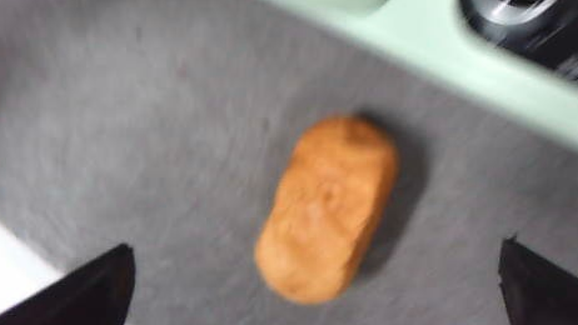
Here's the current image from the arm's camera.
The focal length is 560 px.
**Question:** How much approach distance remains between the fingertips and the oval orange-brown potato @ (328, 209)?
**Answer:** 4.8 in

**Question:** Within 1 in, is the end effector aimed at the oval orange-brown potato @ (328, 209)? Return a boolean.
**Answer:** false

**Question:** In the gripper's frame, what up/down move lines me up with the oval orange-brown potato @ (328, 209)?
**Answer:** down 2.2 in

